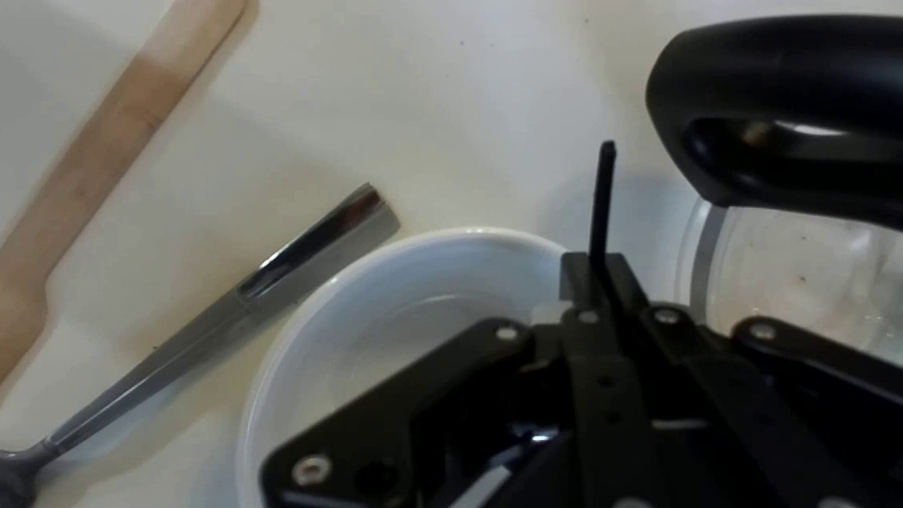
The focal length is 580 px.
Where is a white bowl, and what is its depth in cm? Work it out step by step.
Pixel: (358, 350)
Endpoints: (237, 433), (528, 233)
Apparent size = √((528 - 237)² + (433 - 233)²) = 353 px
True size ≈ 11.0 cm
Depth = focal length · true size / apparent size = 580 · 11.0 / 353 = 18.1 cm
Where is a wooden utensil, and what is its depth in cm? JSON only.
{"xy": [111, 143], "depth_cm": 16.8}
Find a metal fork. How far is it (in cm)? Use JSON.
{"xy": [199, 341], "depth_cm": 17.9}
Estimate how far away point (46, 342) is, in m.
0.169
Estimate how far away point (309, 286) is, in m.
0.190
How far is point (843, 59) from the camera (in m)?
0.137
